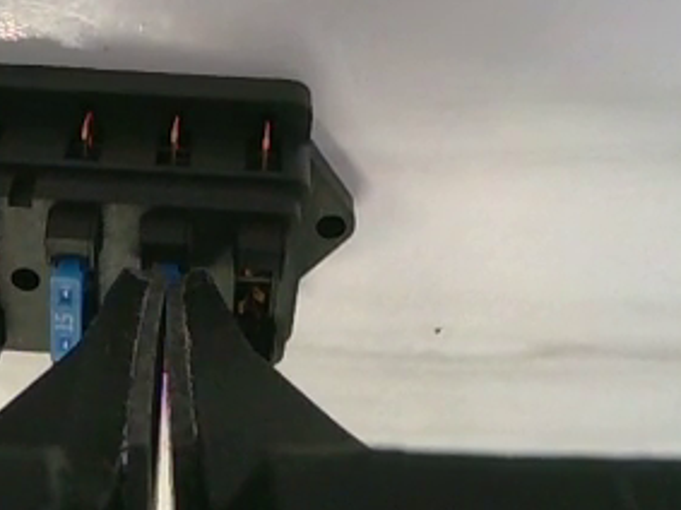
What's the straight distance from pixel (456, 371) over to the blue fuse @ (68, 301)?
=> 9.7 cm
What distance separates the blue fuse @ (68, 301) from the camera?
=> 14.9 cm
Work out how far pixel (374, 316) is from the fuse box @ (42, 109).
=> 8.4 cm
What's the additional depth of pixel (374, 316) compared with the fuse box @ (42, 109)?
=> 5.0 cm
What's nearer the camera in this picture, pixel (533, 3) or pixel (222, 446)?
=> Pixel (222, 446)
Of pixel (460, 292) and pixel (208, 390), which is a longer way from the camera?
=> Pixel (460, 292)
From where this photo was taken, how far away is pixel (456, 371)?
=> 21.5 cm
